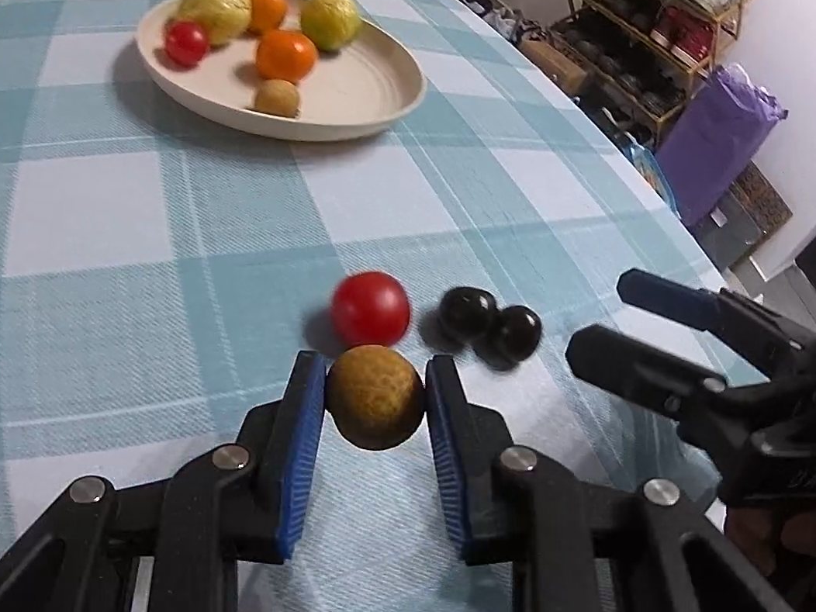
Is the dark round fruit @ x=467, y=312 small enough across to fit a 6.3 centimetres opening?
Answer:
yes
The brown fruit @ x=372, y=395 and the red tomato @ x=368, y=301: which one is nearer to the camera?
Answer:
the brown fruit
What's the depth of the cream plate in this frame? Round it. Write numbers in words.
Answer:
thirty-eight centimetres
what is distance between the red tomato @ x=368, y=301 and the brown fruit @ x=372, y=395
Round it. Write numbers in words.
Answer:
nine centimetres
